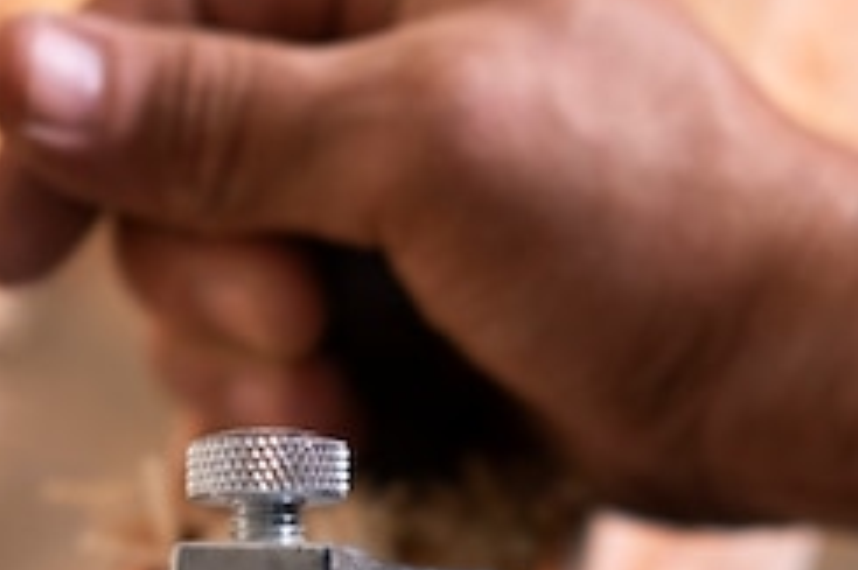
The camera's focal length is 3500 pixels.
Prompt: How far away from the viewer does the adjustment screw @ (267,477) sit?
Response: 43.3 centimeters

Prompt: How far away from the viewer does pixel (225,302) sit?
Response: 59.0 centimeters

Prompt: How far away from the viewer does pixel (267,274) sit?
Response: 58.5 centimeters

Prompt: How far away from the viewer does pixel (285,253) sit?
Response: 58.3 centimeters

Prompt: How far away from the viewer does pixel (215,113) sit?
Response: 56.0 centimeters

